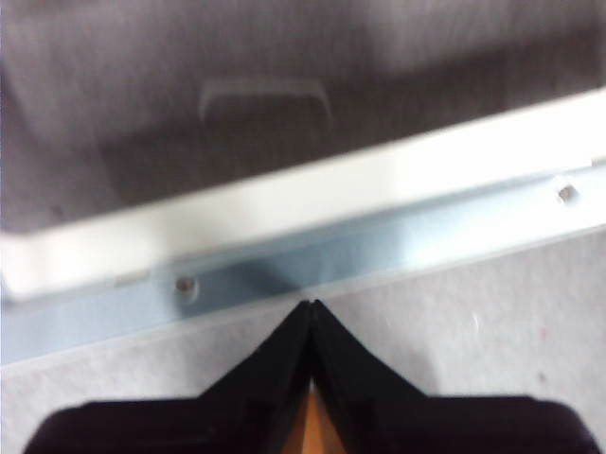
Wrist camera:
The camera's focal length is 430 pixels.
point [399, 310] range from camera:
0.193 m.
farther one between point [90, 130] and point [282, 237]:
Point [90, 130].
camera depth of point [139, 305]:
0.138 m.
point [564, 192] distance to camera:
0.137 m.
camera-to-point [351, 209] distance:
0.143 m.
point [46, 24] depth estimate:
0.156 m.
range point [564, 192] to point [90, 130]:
0.171 m.
